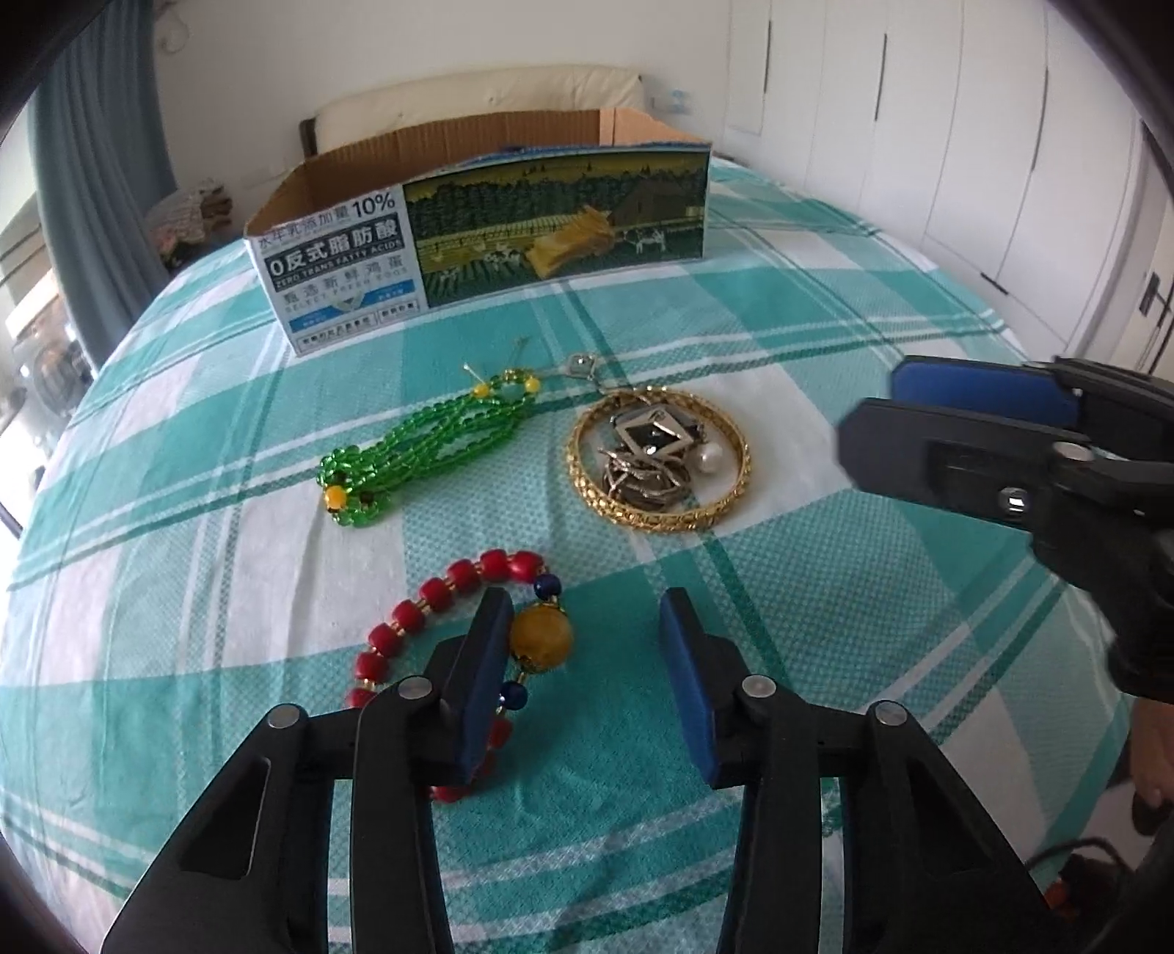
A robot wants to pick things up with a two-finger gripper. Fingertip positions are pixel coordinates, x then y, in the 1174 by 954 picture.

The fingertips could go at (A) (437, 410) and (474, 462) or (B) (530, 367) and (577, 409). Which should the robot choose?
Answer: A

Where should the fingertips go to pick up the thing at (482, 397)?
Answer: [[416, 429], [461, 474]]

